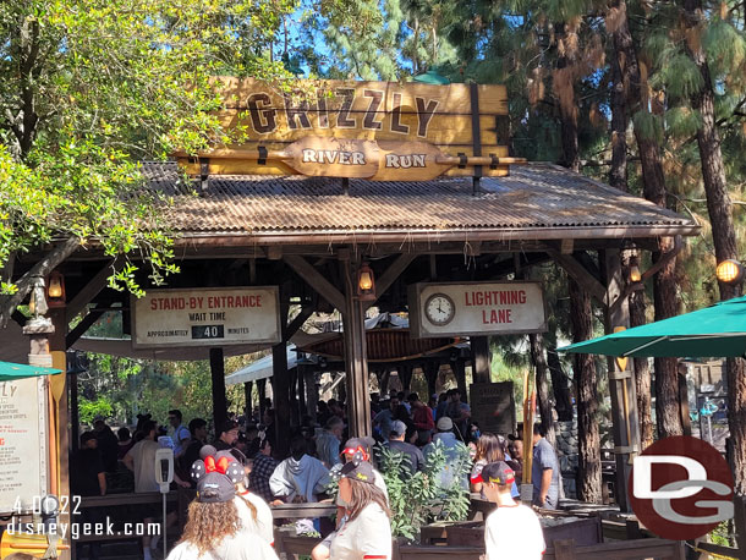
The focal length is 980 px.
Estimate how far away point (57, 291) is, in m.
9.969
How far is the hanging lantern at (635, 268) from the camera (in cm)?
1151.6
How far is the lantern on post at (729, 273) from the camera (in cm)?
904.7
